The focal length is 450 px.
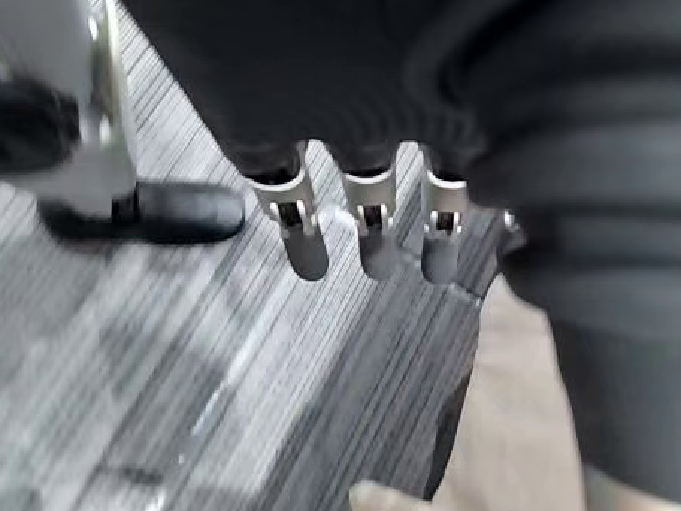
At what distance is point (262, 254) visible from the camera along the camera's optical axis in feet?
1.95

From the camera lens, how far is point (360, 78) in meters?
0.07

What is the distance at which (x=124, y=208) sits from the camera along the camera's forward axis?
54.2 cm

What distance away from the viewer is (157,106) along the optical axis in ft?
2.09

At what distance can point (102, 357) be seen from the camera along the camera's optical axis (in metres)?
0.54

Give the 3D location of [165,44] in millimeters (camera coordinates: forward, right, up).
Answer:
(80, -27, 33)

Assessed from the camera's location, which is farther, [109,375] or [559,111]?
[109,375]

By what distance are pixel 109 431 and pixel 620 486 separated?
577mm

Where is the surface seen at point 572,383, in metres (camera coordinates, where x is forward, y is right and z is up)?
(0.065, 0.036, -0.020)

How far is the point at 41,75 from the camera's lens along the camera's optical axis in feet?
0.85

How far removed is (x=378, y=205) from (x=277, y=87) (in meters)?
0.08

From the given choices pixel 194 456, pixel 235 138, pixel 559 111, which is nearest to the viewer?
pixel 559 111

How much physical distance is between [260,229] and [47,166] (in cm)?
30.3

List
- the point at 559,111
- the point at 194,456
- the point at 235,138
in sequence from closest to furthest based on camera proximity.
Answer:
1. the point at 559,111
2. the point at 235,138
3. the point at 194,456

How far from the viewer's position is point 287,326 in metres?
0.58

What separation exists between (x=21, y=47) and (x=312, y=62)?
23.5 cm

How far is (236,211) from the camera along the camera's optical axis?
0.58 metres

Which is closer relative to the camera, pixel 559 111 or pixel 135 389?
pixel 559 111

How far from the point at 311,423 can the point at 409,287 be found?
22.0cm

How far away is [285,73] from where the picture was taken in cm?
7.8

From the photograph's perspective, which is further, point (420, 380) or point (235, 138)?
point (420, 380)

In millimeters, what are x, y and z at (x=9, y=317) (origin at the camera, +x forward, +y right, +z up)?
(538, -357, -71)

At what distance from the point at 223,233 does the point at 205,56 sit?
1.673 feet
